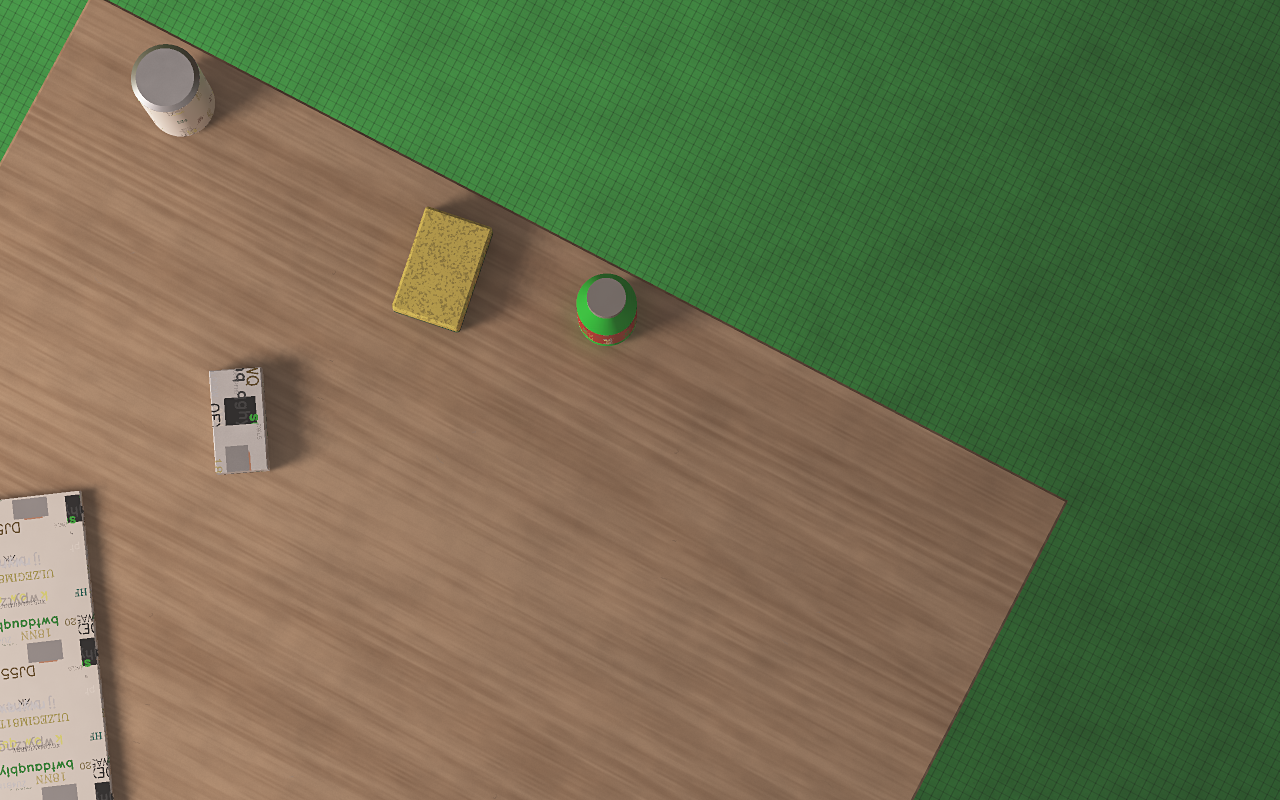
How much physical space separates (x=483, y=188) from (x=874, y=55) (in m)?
0.399

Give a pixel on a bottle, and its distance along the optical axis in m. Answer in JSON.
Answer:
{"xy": [607, 309], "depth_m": 3.403}

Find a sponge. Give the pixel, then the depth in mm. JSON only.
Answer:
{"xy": [442, 269], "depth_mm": 3519}

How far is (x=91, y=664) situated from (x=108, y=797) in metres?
0.105

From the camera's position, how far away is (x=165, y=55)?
3424 millimetres

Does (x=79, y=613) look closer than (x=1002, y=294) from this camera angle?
Yes

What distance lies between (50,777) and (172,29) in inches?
40.93

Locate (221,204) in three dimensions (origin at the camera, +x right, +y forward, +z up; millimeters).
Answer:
(-333, 3548, 156)

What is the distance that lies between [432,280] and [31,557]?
1.260 ft

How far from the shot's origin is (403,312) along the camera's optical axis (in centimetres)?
351.8

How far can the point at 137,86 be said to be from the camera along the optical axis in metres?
3.421

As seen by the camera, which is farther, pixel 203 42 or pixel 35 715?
pixel 203 42

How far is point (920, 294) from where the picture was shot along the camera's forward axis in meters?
4.284

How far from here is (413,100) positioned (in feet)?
14.108

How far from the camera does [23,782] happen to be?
11.475 feet

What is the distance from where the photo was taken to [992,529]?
3526 millimetres

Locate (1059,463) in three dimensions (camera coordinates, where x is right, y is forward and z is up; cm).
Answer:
(40.2, 426.9, -6.1)

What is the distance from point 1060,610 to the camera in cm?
425.7

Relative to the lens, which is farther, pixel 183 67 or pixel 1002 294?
pixel 1002 294
